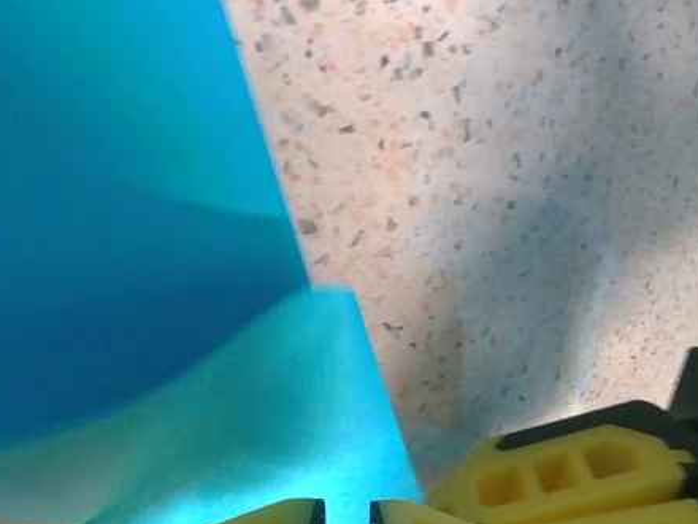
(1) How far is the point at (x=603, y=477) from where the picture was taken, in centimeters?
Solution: The depth is 13.3cm.
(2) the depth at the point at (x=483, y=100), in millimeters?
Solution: About 131mm from the camera.
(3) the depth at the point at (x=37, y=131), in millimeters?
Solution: The depth is 72mm.
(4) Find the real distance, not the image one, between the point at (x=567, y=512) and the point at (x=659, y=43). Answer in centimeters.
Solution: Looks like 13.9cm.
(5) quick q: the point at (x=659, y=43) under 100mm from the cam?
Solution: no
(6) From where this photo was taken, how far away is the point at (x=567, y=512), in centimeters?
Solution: I'd say 12.0cm.
